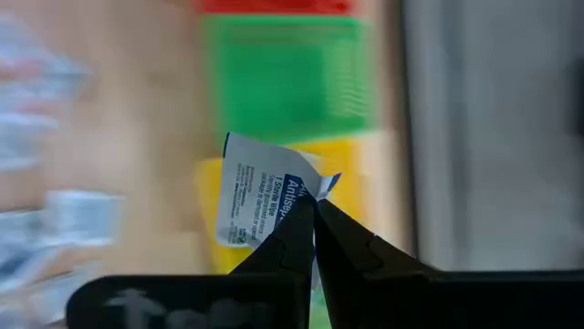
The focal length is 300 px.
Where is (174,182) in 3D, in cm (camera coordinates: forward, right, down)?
(30.6, -11.9, 1.9)

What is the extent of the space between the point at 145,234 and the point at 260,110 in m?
0.18

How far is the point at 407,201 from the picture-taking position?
0.42 meters

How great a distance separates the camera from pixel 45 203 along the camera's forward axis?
26.6 cm

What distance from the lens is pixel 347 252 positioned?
67 millimetres

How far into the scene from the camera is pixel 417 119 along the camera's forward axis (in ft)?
1.28

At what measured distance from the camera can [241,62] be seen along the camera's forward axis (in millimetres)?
308

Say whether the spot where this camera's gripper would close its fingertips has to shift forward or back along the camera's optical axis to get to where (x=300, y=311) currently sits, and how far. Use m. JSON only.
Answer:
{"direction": "back", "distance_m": 0.071}

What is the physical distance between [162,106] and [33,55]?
105 mm

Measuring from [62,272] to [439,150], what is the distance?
0.93 metres

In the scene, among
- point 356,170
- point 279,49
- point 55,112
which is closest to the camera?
point 55,112

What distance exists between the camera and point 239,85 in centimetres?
31.1

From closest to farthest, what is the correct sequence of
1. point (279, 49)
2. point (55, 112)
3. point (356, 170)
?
point (55, 112), point (279, 49), point (356, 170)

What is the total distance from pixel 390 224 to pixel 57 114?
1.309 ft

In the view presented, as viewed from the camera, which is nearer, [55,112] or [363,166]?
[55,112]

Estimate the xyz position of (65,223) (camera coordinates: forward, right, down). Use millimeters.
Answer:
(273, -208, 55)

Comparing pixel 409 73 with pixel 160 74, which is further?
pixel 409 73

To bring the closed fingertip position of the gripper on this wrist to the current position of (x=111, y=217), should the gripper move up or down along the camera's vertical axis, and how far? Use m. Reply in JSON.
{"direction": "down", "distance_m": 0.033}

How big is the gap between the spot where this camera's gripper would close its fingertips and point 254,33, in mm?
224

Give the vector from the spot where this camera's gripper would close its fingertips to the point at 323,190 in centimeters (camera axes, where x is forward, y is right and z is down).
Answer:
(0.4, 0.2, -0.9)

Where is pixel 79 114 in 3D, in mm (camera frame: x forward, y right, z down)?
(266, -190, -44)

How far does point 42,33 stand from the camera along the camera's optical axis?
0.25 meters

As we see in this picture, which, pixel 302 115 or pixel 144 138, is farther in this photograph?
pixel 302 115

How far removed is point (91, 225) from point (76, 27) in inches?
7.02

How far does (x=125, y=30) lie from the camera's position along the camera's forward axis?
269mm

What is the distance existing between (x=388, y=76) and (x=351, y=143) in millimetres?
108

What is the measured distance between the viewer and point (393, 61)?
37.9 cm
